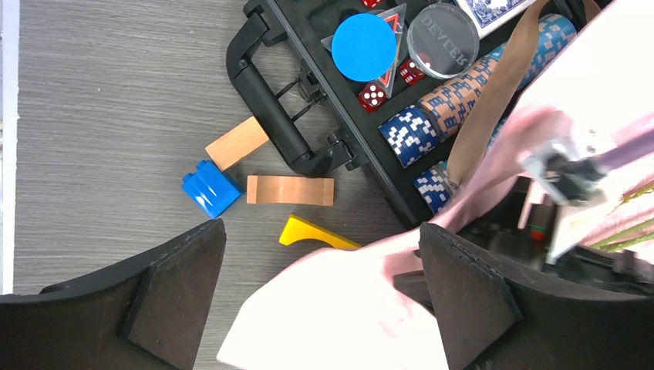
1. Cropping in from just one edge, from which edge, bottom or top, would the blue block located at (210, 186) survive longer than the blue disc? Answer in JSON.
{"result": "top"}
2. If the photo is rotated 180 degrees, on which side of the blue disc does the blue block located at (210, 186) appear, left or right? Answer in JSON.
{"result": "right"}
3. Were the photo printed and hung upside down on a wall, which of the wooden block located at (271, 189) or the blue disc would be seen nearer the ceiling? Answer in JSON.
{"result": "the wooden block"}
4. To reach the blue block located at (210, 186) from the image centre, should the gripper move towards or away from the image's left edge? Answer in JSON.
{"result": "towards"}
